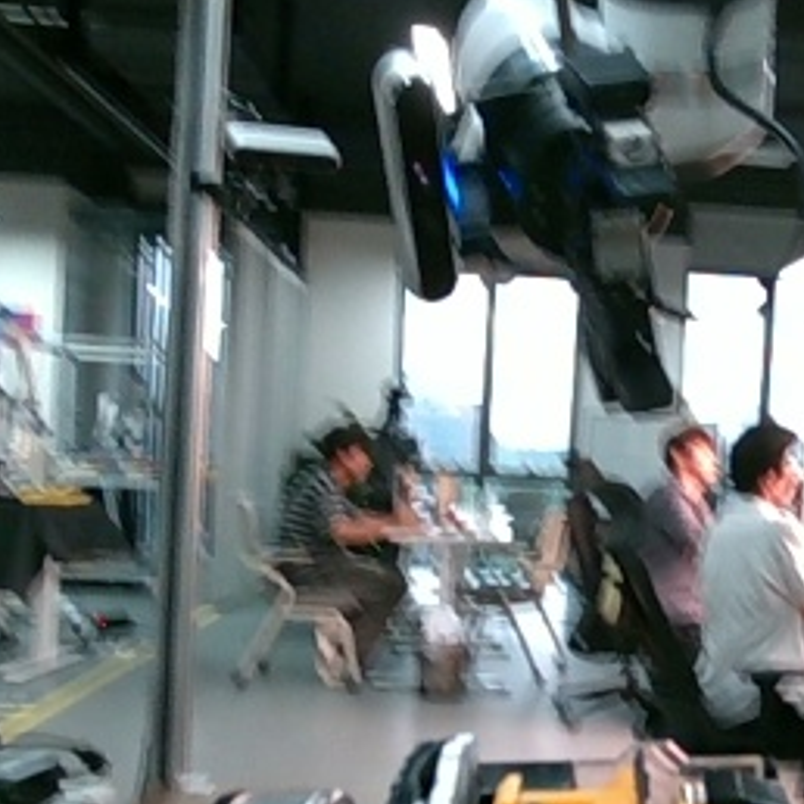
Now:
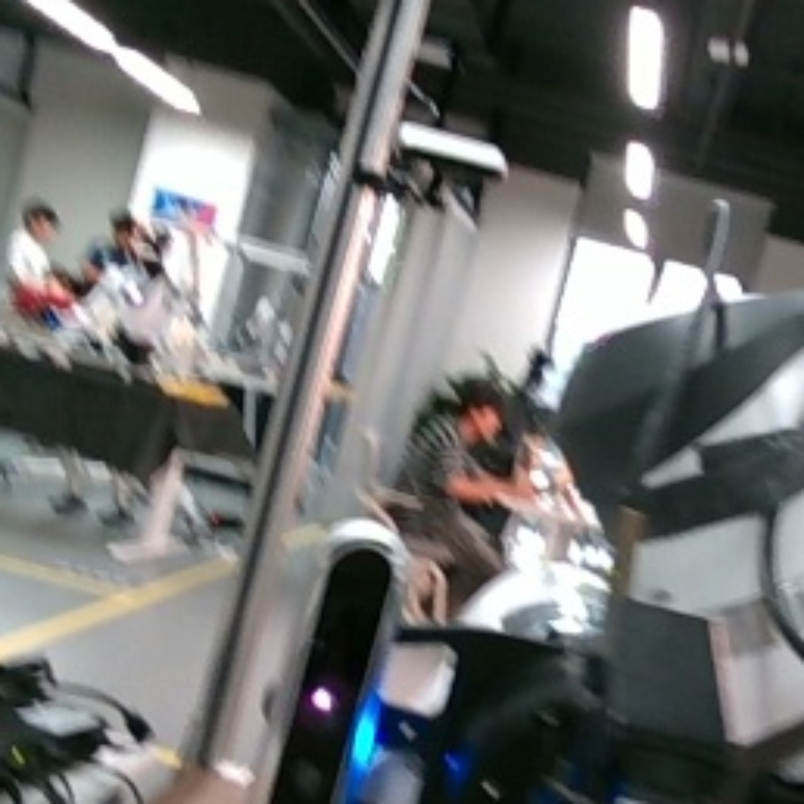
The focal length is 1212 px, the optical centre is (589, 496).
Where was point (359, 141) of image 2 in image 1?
[191, 153]
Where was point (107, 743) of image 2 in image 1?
[66, 779]
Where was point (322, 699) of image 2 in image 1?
moved
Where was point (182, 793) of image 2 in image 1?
out of view
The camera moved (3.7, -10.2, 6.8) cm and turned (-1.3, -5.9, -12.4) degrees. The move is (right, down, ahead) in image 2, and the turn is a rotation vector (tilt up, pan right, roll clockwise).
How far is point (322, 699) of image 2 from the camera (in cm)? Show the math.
Same point in image 1: it moved, so can't triangulate
Depth by eye ≈ 37.2 cm
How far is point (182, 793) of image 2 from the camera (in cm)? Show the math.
Same point in image 1: out of view, so can't triangulate
Depth by eye ≈ 130.3 cm
